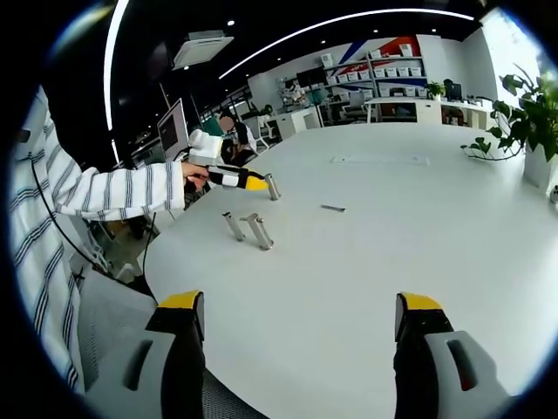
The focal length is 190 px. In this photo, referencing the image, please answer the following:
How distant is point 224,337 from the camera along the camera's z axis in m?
0.19

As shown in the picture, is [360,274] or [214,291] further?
[214,291]

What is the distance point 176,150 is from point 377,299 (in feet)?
3.07

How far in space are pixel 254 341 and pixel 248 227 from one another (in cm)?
24.8

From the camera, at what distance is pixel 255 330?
193 millimetres

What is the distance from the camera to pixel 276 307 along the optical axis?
0.21m

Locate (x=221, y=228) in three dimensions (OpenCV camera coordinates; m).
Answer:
(-0.167, 0.036, 0.421)

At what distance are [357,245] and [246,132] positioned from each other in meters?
2.41

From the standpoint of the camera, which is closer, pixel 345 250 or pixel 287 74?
pixel 345 250

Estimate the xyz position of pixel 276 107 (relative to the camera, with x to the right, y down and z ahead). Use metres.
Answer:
(-0.474, -3.458, 5.334)

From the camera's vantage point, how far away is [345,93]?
14.221 ft

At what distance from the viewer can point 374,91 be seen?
150.44 inches

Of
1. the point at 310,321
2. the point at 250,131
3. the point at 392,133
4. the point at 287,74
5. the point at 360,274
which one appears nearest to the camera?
the point at 310,321

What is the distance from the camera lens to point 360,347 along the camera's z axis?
0.14 meters

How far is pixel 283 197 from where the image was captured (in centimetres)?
44.8

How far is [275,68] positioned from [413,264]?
6.65m

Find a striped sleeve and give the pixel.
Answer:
(114, 191)

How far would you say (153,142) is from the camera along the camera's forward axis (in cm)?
371.3
